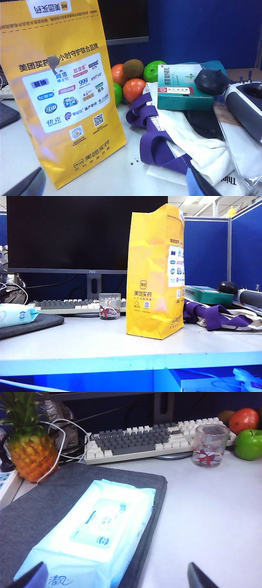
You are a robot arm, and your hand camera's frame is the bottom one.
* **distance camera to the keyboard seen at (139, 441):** 0.537 m.
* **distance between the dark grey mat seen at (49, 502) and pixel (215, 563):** 0.310 m.
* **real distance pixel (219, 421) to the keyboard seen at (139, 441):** 0.272 m.
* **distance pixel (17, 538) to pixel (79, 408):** 0.422 m.
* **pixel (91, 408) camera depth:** 0.576 m.
